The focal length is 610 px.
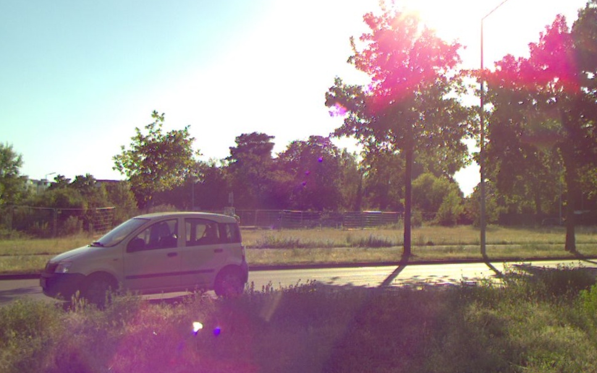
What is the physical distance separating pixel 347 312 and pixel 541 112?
23.4 metres

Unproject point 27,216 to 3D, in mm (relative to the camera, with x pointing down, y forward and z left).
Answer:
(1928, 40954, 18405)

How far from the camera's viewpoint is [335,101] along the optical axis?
2373cm

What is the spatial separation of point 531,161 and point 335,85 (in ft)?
39.3

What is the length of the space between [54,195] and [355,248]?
88.2ft

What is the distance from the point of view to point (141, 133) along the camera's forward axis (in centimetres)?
1829

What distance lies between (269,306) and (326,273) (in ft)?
28.6

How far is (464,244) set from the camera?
28634mm

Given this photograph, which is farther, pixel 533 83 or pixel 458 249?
pixel 533 83

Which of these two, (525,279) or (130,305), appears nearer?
(130,305)

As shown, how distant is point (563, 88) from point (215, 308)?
76.9 ft

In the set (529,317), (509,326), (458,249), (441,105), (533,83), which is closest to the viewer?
(509,326)

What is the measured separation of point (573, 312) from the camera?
713 cm

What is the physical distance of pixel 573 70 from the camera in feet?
86.2

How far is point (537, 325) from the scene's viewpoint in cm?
678

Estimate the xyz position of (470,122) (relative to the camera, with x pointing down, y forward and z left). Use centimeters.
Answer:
(-231, 2311, -647)

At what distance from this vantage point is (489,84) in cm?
2701

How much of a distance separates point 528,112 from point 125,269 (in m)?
23.7

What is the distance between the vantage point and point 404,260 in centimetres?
2127

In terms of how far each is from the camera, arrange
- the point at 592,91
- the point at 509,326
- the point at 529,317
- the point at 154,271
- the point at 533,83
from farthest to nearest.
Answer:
the point at 533,83, the point at 592,91, the point at 154,271, the point at 529,317, the point at 509,326

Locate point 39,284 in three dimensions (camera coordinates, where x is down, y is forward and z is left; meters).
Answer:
(1.99, 12.65, 5.44)

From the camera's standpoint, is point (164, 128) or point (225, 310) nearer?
point (225, 310)

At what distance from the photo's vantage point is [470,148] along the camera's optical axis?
2723cm
